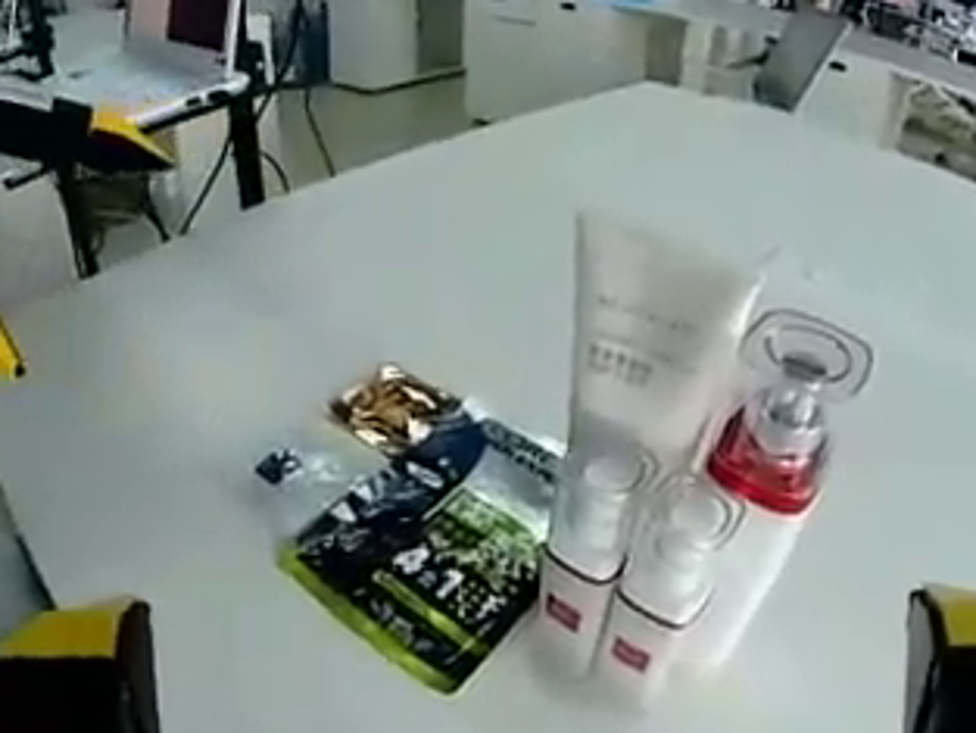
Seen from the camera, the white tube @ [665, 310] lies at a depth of 194 mm.
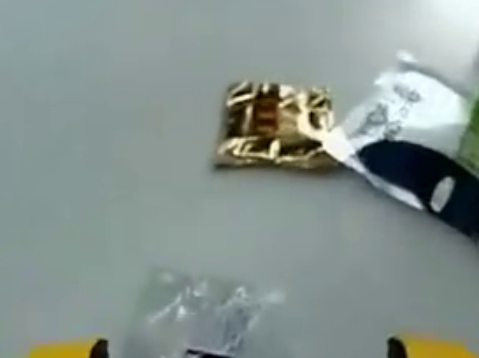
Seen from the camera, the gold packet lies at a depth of 199 mm.
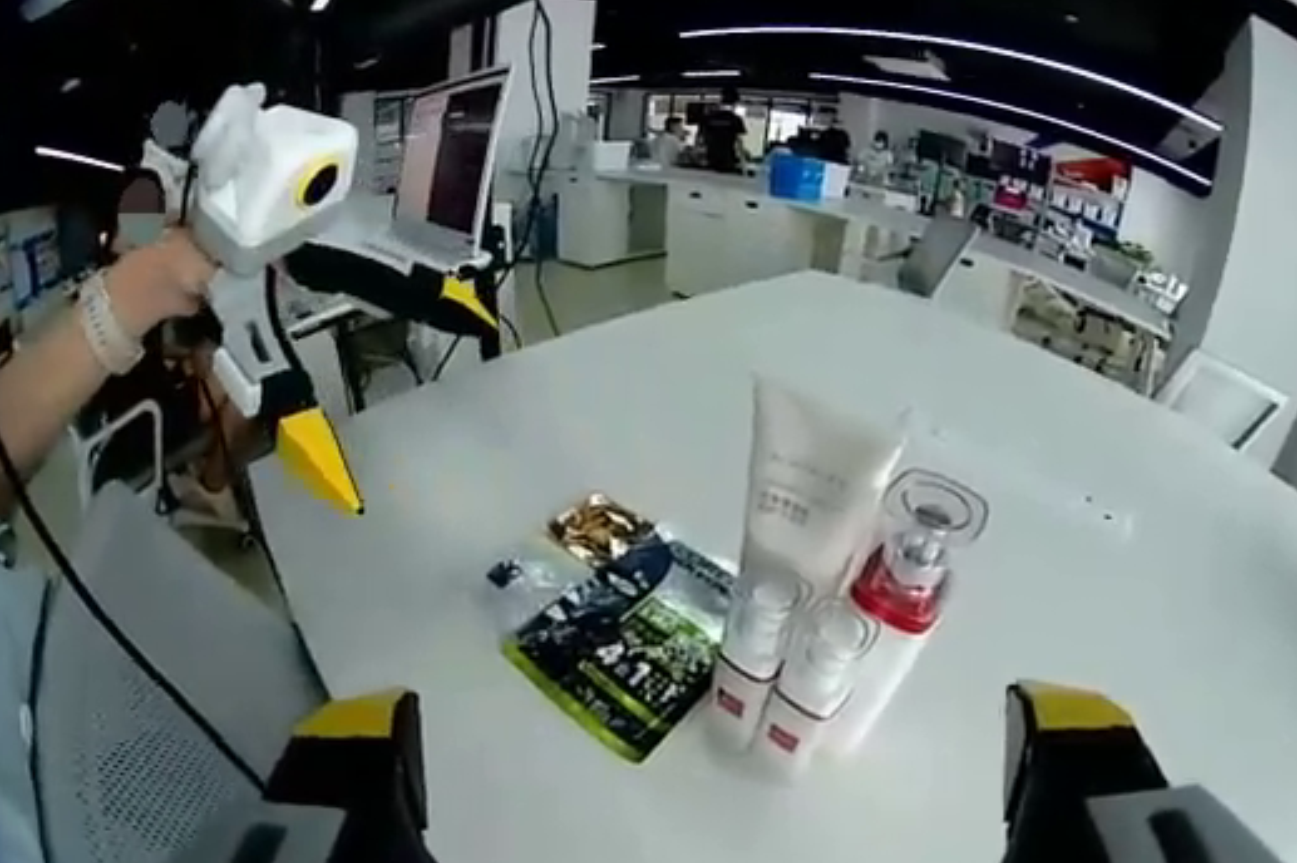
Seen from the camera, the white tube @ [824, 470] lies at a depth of 193 mm.
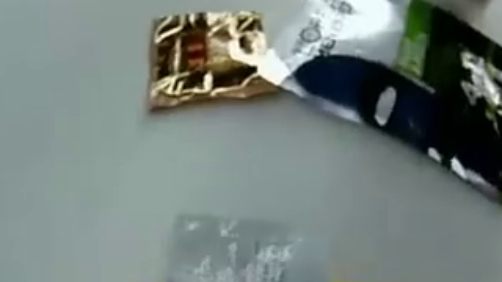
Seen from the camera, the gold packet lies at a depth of 169 mm.
